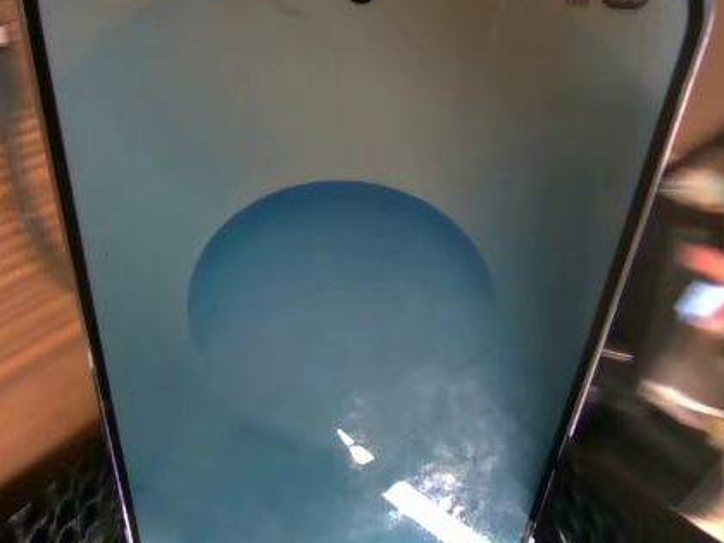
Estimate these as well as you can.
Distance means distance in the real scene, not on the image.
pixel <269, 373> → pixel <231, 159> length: 29 millimeters
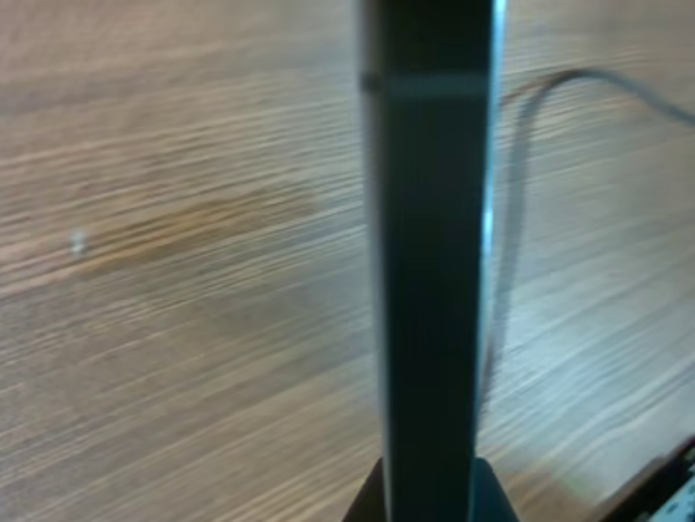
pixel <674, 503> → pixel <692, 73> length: 372 millimeters
